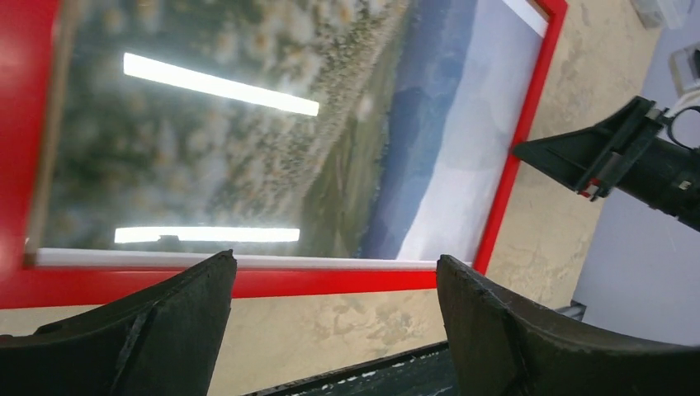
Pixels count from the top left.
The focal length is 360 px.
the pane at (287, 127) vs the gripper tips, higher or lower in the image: Higher.
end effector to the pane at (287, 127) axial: 12 cm.
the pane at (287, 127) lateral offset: Left by 4 cm.
